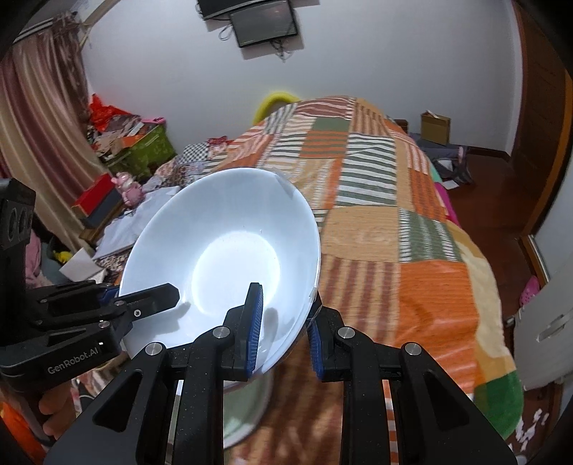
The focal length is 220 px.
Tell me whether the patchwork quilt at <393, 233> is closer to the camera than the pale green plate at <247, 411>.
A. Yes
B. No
B.
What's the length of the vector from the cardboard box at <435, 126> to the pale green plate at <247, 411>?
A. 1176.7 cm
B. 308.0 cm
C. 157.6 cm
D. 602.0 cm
C.
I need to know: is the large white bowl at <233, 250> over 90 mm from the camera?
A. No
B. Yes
B.
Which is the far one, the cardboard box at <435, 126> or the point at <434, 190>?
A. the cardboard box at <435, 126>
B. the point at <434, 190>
A.
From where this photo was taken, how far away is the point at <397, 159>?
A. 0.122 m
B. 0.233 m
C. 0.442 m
C.
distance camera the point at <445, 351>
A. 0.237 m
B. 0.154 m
B.
